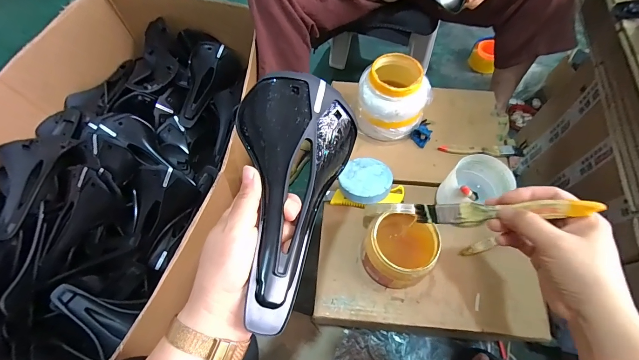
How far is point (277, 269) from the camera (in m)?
0.28
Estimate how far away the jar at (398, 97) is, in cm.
61.0
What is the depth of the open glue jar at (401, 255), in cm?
49.6
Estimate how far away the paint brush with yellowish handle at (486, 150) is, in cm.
62.3
